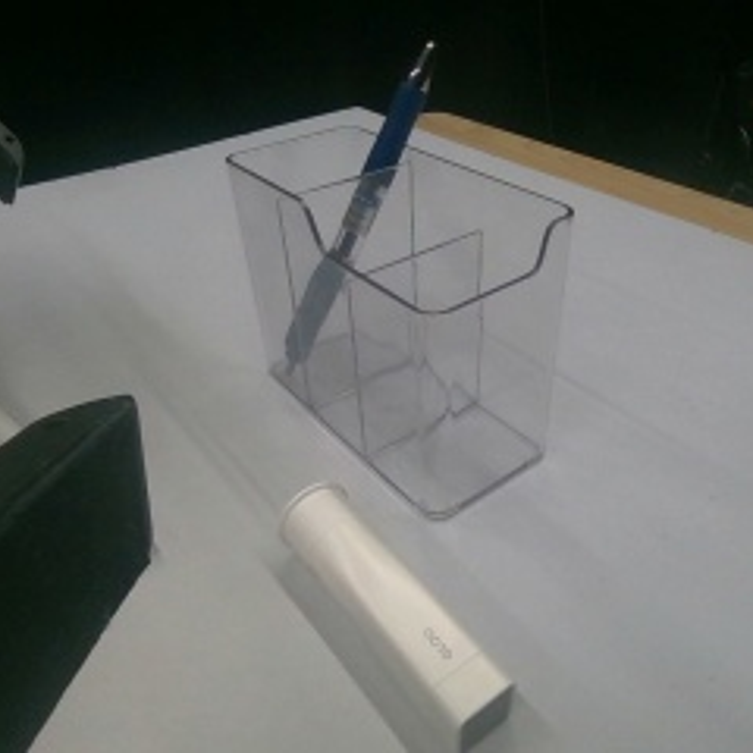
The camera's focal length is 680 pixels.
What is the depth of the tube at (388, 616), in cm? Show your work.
Physical span ≈ 2.2 cm
Opposite edges: (364, 636), (425, 587)
Span in the image = √((425 − 364)² + (636 − 587)²) = 78 px
Distance from the camera = focal length × physical span / span in the image = 680 × 2.2 / 78 = 19.2 cm
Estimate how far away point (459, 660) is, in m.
0.176
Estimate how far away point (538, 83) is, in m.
1.514
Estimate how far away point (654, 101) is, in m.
1.607
